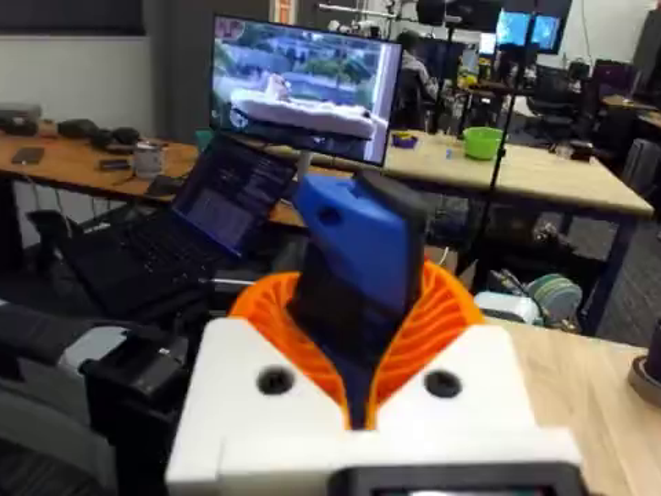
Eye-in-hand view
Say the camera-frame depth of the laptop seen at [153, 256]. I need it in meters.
0.943 m
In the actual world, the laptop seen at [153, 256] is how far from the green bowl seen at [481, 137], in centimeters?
204.9 cm
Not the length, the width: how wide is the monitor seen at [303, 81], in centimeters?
36.5 cm
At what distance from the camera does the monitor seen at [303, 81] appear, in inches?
61.7 in
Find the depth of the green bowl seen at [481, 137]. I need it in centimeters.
259.6 cm
